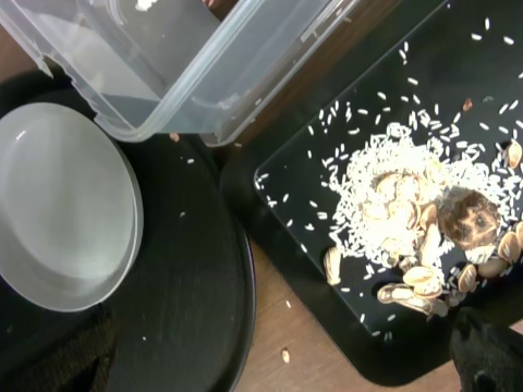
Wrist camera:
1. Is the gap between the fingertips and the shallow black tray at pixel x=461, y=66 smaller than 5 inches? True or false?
false
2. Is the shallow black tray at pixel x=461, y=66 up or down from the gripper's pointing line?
up
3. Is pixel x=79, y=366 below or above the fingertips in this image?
below
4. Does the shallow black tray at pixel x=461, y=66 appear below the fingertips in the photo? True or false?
false
